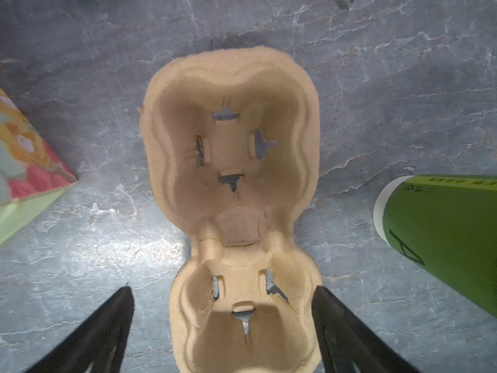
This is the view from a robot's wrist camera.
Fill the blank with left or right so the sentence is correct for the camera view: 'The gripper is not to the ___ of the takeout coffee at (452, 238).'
right
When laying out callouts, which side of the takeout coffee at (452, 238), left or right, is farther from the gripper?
right
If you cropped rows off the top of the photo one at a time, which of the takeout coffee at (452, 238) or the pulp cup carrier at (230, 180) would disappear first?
the pulp cup carrier
